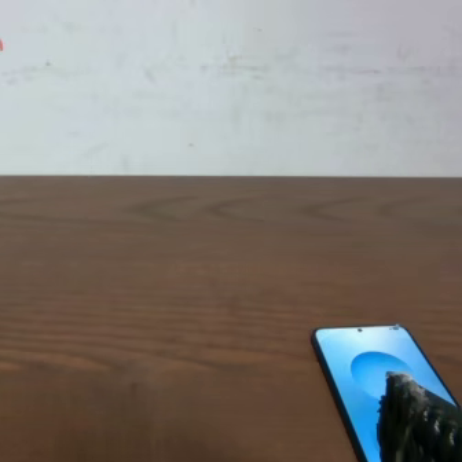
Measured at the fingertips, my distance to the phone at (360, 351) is 0.26 m.
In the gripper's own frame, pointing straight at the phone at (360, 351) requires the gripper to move down.
